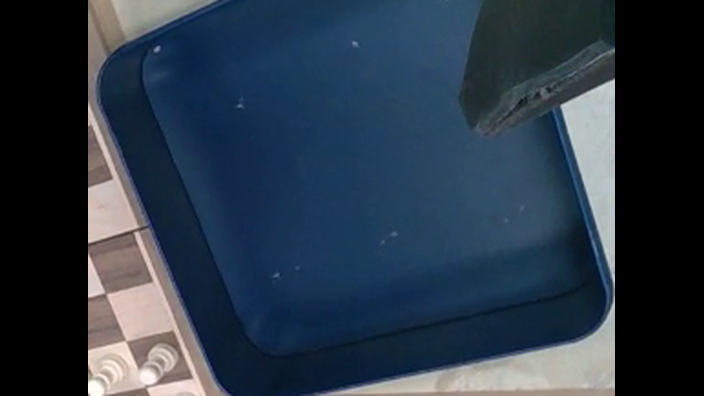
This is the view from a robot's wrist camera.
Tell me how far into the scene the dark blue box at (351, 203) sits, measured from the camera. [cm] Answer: It's roughly 40.1cm from the lens.
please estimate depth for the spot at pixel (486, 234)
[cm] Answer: 39.6cm, roughly.
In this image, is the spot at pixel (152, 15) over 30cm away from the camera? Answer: yep
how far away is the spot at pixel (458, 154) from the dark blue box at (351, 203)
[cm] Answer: Around 5.6cm.
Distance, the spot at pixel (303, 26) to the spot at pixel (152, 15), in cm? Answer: I get 7.8cm.
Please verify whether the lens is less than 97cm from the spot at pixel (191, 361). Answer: yep
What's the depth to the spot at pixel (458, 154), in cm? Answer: 38.7cm or so.
